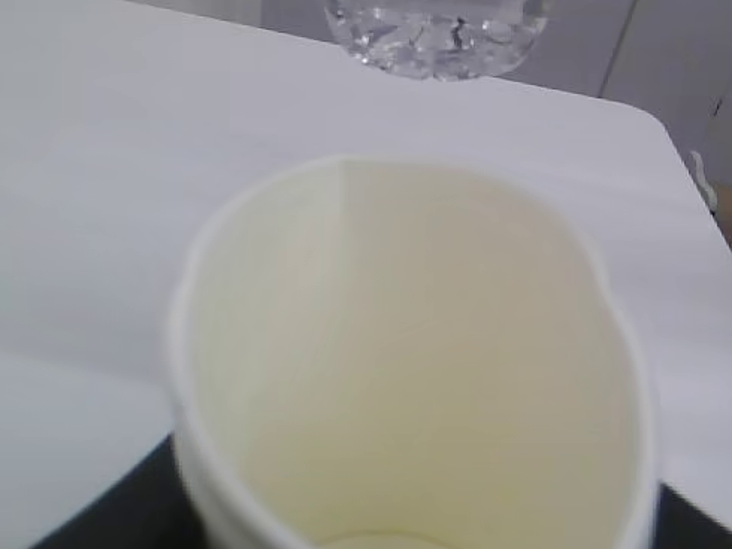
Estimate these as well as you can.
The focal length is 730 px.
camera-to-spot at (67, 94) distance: 402 mm
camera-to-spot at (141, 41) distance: 487 mm
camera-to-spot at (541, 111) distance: 504 mm
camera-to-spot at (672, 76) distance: 1807 mm
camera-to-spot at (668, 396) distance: 279 mm
